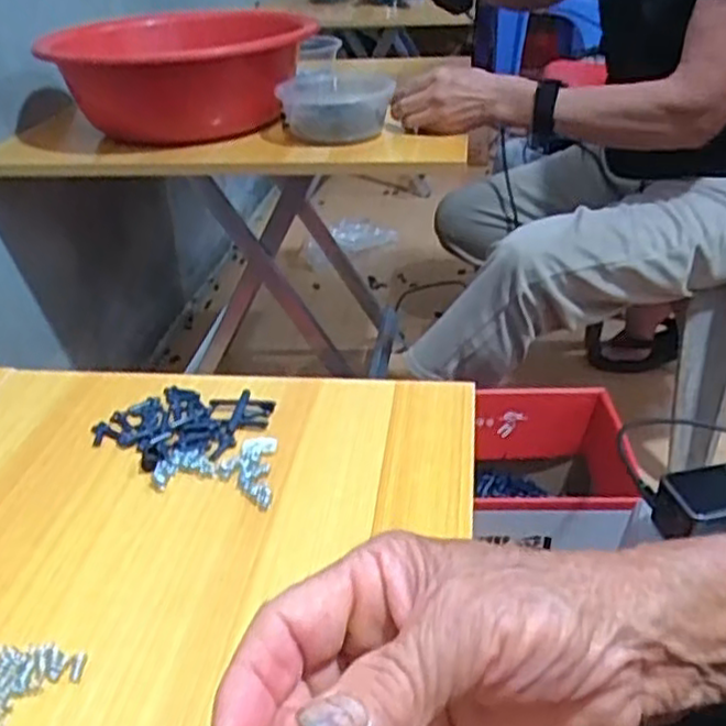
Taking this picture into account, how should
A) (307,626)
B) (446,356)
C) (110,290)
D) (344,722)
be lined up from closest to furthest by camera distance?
(344,722)
(307,626)
(446,356)
(110,290)

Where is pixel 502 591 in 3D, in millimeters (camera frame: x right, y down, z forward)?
(39, 64, 215)

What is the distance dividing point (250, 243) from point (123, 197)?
0.285 meters

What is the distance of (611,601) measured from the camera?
224 millimetres

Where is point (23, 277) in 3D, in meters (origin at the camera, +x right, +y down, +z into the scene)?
(-0.465, -0.117, 1.053)

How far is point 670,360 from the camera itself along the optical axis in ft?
4.421

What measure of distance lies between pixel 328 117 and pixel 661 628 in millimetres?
780

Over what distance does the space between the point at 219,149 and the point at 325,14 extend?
1287 millimetres

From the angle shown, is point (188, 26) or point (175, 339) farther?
point (175, 339)

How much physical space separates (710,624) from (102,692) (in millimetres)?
218

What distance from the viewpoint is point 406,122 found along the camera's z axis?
928 mm

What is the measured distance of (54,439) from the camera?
44.0 centimetres

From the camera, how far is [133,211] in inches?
51.22

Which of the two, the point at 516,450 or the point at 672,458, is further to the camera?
the point at 672,458

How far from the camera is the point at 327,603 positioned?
0.749 feet

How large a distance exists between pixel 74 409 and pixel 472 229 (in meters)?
0.849

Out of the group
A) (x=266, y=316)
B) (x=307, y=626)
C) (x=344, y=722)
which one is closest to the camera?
(x=344, y=722)

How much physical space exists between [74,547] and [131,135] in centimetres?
71.3

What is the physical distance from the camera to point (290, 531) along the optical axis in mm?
366

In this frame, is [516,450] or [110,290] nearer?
[516,450]

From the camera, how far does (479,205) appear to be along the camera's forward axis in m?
1.187

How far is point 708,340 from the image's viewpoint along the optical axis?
981 mm

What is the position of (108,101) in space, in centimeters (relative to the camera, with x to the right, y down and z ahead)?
(-30.1, -30.8, 90.7)
